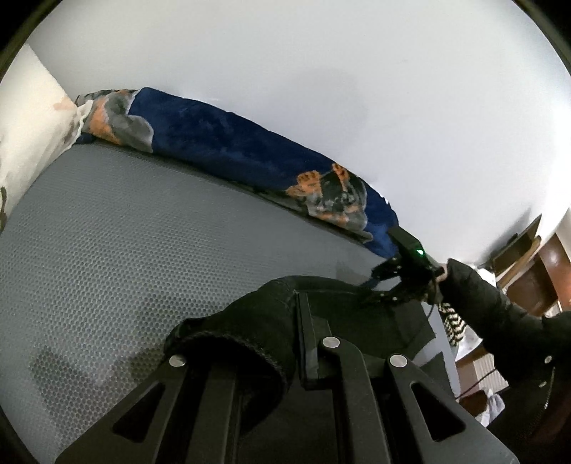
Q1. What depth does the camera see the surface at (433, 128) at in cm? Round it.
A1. 42 centimeters

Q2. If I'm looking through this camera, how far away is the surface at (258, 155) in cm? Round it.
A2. 35 centimeters

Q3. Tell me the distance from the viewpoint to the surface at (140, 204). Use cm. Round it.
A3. 25 centimeters

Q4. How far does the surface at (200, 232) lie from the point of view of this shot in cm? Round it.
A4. 29 centimeters

